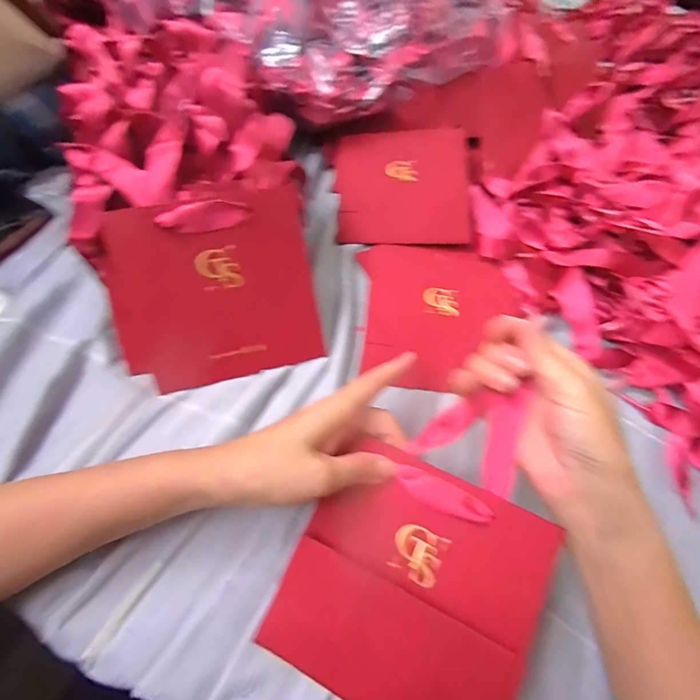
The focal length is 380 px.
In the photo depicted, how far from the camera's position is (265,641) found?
22.4 centimetres

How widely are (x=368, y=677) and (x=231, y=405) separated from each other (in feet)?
0.637

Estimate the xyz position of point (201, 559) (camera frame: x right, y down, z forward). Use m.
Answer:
(-0.098, 0.138, 0.249)

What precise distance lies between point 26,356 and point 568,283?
47.1 cm

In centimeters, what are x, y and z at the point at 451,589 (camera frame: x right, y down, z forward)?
(5.9, 14.0, 22.1)

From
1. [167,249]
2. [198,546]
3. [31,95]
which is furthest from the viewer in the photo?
[31,95]

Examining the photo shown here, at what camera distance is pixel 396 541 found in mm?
235

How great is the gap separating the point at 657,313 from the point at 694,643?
9.45 inches

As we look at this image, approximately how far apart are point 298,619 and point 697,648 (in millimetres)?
204

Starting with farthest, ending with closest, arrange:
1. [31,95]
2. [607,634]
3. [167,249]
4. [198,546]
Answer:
[31,95], [167,249], [198,546], [607,634]

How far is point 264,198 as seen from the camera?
0.925ft

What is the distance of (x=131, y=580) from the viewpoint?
0.783 feet

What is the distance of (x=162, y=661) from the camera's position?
0.221 m

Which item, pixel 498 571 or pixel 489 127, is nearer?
pixel 498 571

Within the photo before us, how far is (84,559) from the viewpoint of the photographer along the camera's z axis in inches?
9.44

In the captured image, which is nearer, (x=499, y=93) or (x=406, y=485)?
(x=406, y=485)

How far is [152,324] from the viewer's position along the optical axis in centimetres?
30.4

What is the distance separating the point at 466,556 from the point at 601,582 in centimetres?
7.0

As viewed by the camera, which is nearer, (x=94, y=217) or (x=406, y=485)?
(x=406, y=485)

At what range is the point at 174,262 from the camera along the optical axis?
0.282 meters

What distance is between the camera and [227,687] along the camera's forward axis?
21.6cm

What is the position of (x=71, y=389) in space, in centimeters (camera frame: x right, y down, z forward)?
(-21.9, 3.1, 29.7)

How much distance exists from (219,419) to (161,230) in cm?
14.6
